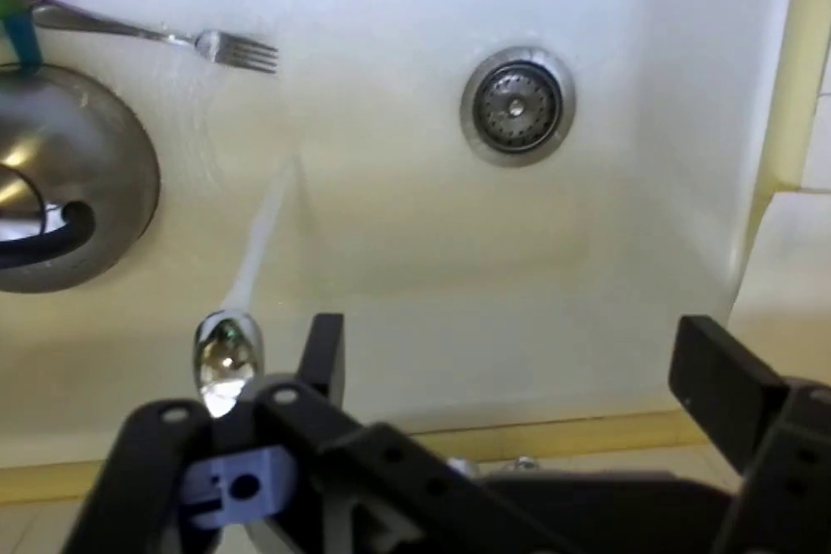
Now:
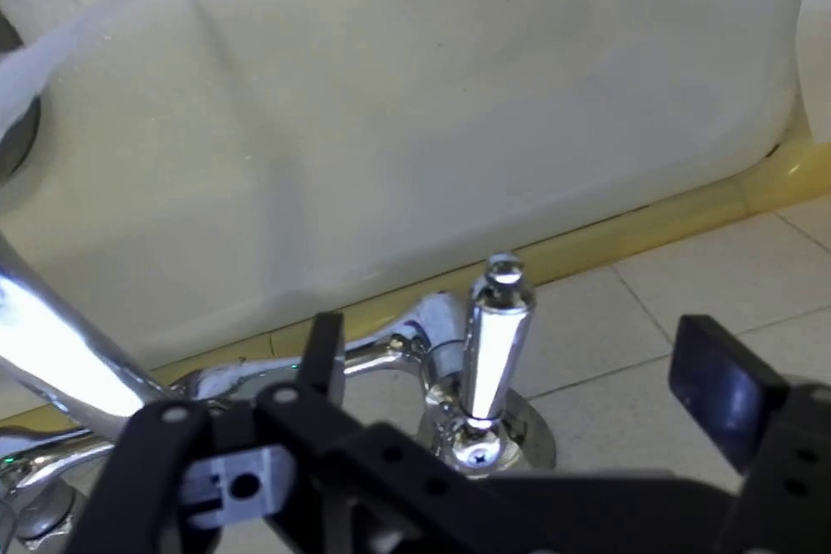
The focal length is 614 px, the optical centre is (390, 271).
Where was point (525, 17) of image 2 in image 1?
[538, 246]
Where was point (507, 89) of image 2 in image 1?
[513, 294]
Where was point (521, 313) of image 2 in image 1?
hidden
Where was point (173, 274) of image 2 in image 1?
hidden
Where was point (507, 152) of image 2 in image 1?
[505, 345]
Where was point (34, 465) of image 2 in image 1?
hidden
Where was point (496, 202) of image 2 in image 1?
[491, 384]
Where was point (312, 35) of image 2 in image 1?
[378, 219]
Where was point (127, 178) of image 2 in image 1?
[198, 285]
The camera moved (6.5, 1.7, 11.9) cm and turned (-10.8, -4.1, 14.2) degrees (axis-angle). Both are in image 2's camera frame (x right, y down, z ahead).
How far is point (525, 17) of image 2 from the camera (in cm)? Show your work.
In image 1: (538, 246)
Lens distortion: small
Corrected for the turn = (538, 246) rotated by (10.8, 4.1, -14.2) degrees = (565, 84)
Shift in y = 84 - 17 = 67 px
Pixels from centre = 84 - 271 = -187 px
Depth = (focal length × move down - pixels from centre × move ahead) / shift = (614 × 1.7 - (-187) × 11.9) / 67 = (1043.8 - (-2225.3)) / 67 = 3269.1 / 67 = 48.8 cm
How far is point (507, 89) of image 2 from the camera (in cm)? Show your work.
In image 1: (513, 294)
Lens distortion: small
Corrected for the turn = (513, 294) rotated by (10.8, 4.1, -14.2) degrees = (549, 140)
Shift in y = 140 - 89 = 51 px
Pixels from centre = 140 - 271 = -131 px
Depth = (focal length × move down - pixels from centre × move ahead) / shift = (614 × 1.7 - (-131) × 11.9) / 51 = (1043.8 - (-1558.9)) / 51 = 2602.7 / 51 = 51.0 cm
